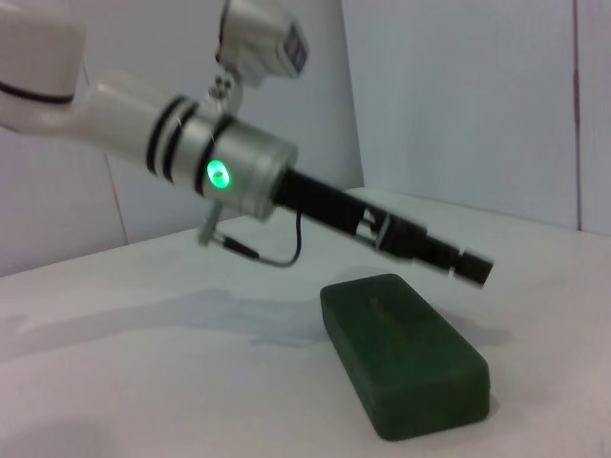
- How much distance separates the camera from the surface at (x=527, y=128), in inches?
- approx. 22 in
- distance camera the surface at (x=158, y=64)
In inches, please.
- approx. 28 in
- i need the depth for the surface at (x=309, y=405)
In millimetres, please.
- approx. 354 mm
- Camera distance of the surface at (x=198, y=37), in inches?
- approx. 28 in
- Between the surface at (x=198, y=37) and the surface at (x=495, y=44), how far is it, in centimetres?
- approx. 36 cm
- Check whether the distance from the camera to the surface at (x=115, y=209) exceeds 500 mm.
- yes
